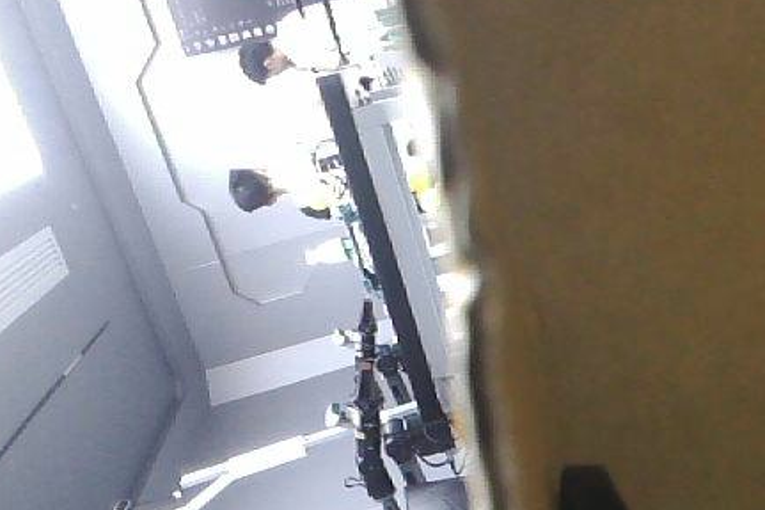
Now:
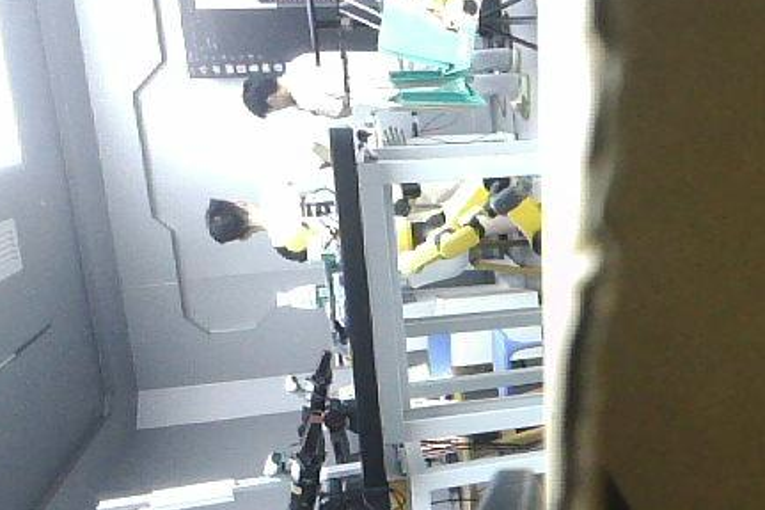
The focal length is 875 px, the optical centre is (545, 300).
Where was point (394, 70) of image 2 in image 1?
[381, 7]
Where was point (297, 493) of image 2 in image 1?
[361, 438]
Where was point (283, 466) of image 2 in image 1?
[343, 415]
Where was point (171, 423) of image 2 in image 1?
[242, 396]
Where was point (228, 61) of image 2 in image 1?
[219, 32]
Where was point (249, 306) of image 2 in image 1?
[291, 271]
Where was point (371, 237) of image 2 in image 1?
[381, 180]
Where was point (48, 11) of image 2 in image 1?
[36, 15]
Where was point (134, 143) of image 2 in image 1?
[147, 131]
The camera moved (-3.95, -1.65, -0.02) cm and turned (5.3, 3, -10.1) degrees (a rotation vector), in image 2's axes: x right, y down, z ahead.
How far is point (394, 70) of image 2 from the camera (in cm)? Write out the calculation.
Same point in image 1: (381, 7)
Lens distortion: small
With the camera's turn undone = (381, 7) rotated by (-5.3, -3, 10.1) degrees = (385, 64)
Disparity in x = 385 − 394 = -9 px, too small to triangulate
Estimated depth ≈ 352.7 cm
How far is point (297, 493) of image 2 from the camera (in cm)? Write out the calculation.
Same point in image 1: (361, 438)
Lens distortion: small
With the camera's turn undone = (361, 438) rotated by (-5.3, -3, 10.1) degrees = (280, 485)
Disparity in x = 280 − 297 = -17 px
Pixels from centre = 280 − 545 = -265 px
Depth = (focal length × move right − pixels from centre × move ahead) ÷ disparity = (875 × (-3.95) − (-265) × (-0.02)) ÷ (-17) = (-3456.25 − 5.3) ÷ (-17) = -3461.55 ÷ (-17) = 203.6 cm
